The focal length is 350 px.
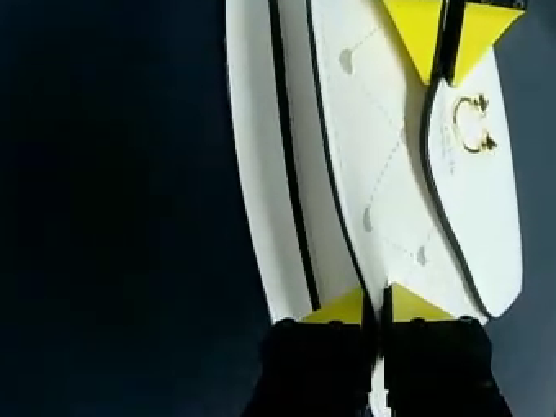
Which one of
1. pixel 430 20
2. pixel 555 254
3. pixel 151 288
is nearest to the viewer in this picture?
pixel 430 20

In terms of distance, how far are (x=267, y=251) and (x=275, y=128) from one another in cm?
4.9

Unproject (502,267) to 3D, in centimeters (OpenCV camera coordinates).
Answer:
(11.3, 3.5, 15.0)

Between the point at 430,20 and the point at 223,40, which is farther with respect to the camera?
the point at 223,40

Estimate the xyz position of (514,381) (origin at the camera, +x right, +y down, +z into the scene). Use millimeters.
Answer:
(205, 179, 244)

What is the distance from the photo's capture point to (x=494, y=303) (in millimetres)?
148

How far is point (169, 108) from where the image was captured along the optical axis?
124 millimetres

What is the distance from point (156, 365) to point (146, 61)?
0.372 feet

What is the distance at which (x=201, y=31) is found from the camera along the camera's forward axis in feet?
0.418

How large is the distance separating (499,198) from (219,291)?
0.448 feet

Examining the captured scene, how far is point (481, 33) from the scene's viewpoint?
98 mm

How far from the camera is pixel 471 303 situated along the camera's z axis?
0.474ft

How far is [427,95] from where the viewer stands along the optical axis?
0.409 ft

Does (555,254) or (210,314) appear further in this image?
(555,254)

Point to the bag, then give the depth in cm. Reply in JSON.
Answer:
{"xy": [358, 110], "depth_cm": 10.7}

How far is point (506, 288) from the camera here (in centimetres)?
15.1

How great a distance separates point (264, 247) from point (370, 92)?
73mm

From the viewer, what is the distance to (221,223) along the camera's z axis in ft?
0.439
